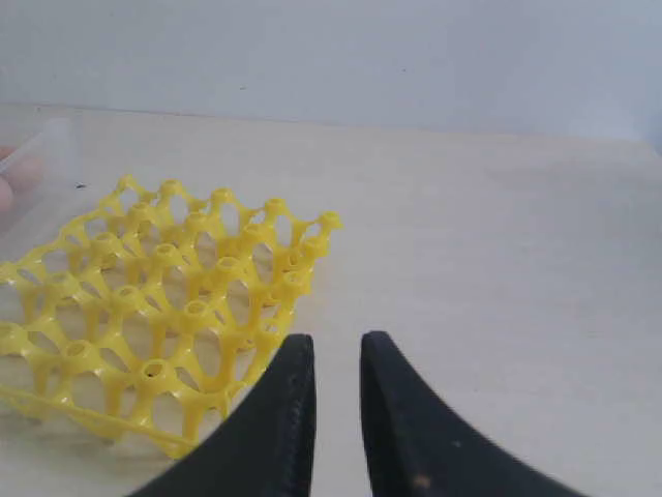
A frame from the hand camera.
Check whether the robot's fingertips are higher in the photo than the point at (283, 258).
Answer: No.
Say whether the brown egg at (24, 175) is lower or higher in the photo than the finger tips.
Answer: In the photo, the brown egg at (24, 175) appears higher than the finger tips.
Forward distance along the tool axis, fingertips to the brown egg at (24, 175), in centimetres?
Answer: Roughly 34.2 cm.
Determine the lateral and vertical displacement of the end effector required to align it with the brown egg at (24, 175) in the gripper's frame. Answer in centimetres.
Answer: Go 26.5 cm to the left and 4.0 cm down.
